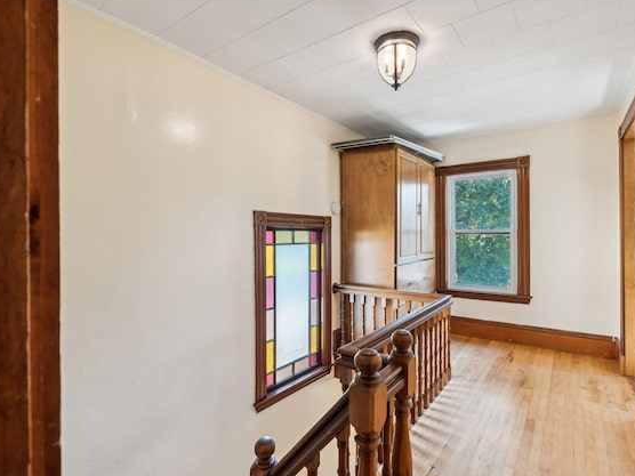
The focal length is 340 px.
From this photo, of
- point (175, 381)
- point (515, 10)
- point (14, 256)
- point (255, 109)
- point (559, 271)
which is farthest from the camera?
point (559, 271)

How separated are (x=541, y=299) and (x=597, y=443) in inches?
76.4

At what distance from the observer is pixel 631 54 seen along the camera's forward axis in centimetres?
215

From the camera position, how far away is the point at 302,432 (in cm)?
312

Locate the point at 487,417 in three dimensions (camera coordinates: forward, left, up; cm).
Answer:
(228, -117, -123)

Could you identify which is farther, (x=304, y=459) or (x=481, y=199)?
(x=481, y=199)

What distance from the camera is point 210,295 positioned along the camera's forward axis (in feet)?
8.01

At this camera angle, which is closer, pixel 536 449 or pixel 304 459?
pixel 304 459

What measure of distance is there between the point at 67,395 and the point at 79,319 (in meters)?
0.38

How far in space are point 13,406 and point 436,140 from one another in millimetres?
4549

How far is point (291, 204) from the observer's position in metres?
3.10

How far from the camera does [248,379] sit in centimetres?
269

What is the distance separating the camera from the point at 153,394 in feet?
6.98

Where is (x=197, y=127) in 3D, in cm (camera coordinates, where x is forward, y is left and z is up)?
(236, 82, 76)

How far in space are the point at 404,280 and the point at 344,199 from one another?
108 centimetres

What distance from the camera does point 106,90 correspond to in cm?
191

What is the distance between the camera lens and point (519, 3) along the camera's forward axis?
5.62ft

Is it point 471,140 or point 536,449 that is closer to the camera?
point 536,449

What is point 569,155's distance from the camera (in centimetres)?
347

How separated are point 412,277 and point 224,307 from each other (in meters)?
2.10

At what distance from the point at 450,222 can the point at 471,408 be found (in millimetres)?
2464

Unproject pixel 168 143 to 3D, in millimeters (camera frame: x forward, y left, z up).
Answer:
(2203, 946, 605)

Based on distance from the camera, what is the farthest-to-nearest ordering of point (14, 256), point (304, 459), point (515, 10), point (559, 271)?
1. point (559, 271)
2. point (515, 10)
3. point (304, 459)
4. point (14, 256)
